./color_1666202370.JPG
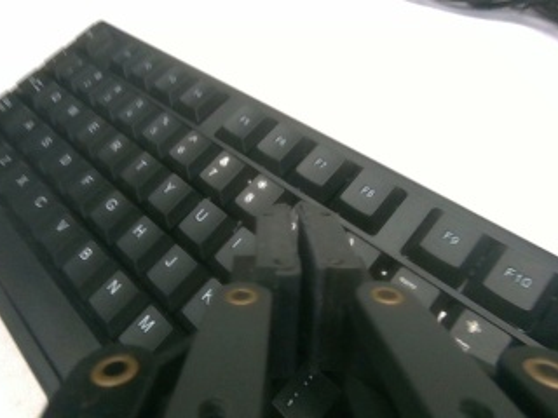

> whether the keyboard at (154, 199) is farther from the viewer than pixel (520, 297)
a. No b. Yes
b.
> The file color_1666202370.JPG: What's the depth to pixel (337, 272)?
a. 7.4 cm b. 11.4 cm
a.
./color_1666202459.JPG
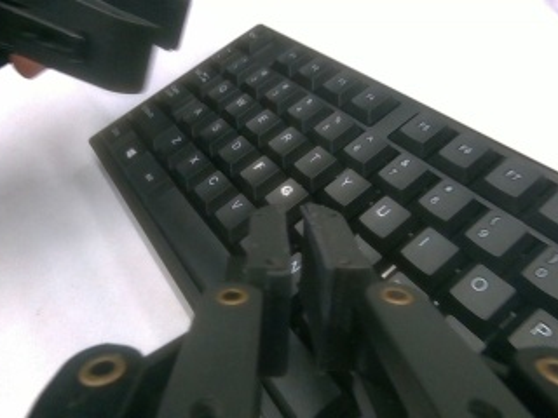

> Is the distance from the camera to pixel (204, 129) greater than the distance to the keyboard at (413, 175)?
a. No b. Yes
b.
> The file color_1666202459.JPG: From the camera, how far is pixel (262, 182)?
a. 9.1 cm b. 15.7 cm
b.
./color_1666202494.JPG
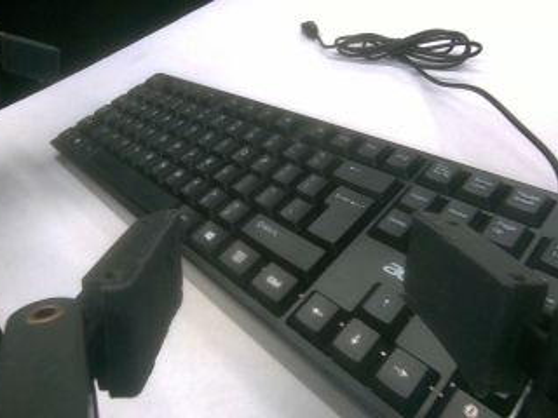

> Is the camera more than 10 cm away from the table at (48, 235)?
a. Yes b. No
a.
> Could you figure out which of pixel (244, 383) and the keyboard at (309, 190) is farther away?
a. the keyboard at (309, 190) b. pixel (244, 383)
a.
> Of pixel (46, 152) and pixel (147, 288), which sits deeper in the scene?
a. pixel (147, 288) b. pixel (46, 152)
b.
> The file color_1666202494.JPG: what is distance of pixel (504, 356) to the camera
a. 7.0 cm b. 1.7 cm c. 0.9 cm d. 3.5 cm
a.
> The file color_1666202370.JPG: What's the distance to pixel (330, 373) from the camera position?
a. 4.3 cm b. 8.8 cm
b.
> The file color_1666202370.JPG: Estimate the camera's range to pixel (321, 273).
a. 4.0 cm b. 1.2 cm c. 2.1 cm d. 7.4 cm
d.
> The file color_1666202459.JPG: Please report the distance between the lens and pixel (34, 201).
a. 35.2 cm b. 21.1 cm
b.
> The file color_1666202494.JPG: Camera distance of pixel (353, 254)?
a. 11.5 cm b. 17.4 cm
b.
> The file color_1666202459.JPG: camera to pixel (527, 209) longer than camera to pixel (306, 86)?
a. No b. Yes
a.
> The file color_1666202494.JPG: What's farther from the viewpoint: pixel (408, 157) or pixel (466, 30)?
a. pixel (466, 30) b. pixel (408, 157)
a.
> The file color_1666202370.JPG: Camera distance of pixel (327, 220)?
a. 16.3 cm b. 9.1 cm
b.
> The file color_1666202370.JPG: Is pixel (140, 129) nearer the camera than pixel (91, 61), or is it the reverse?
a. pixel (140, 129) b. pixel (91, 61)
a.
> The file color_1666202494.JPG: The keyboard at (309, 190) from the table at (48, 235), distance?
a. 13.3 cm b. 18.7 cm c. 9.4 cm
b.
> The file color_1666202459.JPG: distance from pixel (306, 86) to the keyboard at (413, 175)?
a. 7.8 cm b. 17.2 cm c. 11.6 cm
a.
